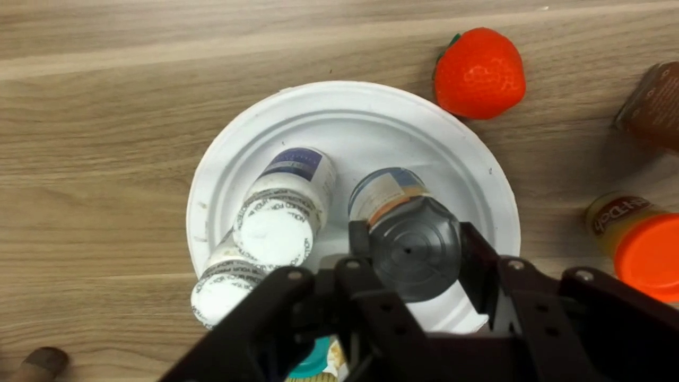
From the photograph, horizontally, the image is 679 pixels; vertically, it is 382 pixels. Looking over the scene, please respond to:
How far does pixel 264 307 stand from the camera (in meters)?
0.103

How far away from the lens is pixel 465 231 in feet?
0.513

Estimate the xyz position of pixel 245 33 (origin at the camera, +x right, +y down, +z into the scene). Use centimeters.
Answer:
(-5.7, -9.6, 23.3)

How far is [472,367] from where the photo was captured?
0.086 m

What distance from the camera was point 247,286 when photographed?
19.7 cm

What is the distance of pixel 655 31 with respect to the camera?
0.214m

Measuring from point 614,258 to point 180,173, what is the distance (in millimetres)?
271

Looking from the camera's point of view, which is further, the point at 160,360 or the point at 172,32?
the point at 160,360

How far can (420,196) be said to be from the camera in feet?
0.545

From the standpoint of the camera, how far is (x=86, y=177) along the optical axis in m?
0.277

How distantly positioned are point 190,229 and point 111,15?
0.140 m

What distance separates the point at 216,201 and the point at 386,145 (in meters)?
0.117

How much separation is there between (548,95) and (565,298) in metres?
0.156

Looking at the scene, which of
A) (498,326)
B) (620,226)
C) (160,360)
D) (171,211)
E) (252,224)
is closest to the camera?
(498,326)

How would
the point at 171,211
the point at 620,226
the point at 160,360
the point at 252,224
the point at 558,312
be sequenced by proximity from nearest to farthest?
the point at 558,312, the point at 252,224, the point at 620,226, the point at 171,211, the point at 160,360

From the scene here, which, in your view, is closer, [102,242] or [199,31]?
[199,31]

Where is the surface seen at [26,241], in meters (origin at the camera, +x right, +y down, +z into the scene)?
(-0.244, 0.037, 0.301)

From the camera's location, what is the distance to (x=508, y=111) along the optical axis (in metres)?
0.235

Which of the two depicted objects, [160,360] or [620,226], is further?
[160,360]

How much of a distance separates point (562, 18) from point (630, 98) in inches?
2.46

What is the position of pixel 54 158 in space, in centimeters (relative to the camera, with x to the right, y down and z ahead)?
(-20.2, -2.4, 27.4)

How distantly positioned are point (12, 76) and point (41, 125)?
3.4cm

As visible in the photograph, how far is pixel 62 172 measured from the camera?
0.277m
